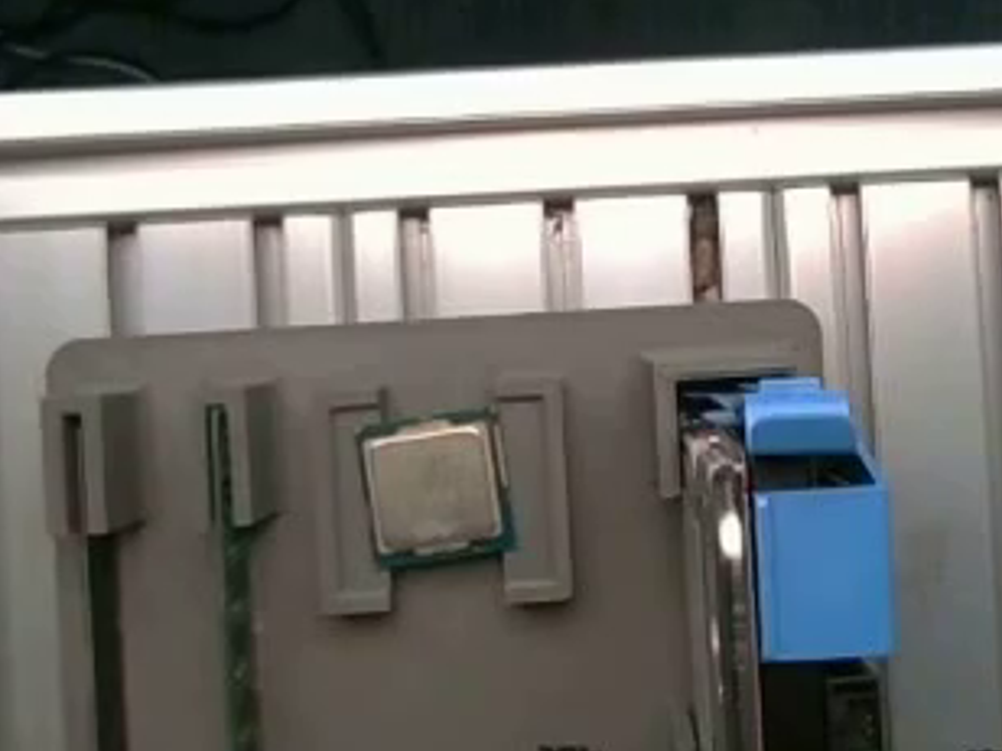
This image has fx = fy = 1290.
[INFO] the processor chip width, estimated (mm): 34
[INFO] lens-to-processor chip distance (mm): 332
